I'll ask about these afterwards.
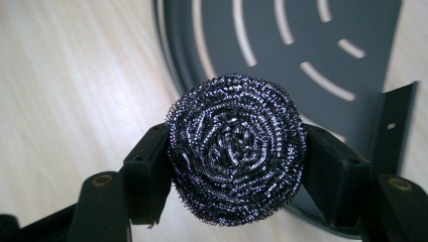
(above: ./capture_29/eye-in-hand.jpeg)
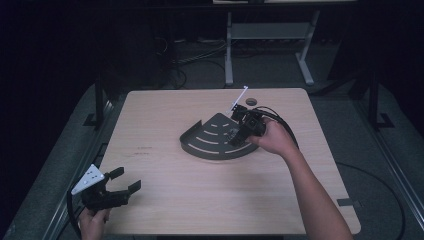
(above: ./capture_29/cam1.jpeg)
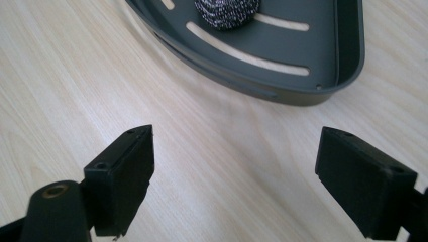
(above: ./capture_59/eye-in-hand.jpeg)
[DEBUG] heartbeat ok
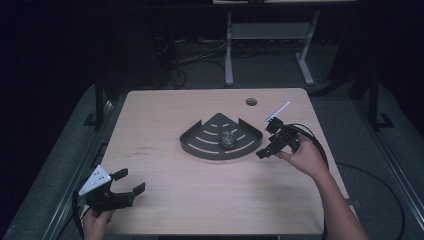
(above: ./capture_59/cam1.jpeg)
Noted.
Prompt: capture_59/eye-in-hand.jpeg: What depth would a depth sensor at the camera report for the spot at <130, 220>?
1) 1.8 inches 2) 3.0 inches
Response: 2

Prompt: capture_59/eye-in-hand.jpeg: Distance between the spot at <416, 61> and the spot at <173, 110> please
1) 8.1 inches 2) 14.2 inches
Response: 1

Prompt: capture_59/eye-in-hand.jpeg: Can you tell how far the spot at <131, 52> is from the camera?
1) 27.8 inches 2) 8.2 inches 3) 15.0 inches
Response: 2

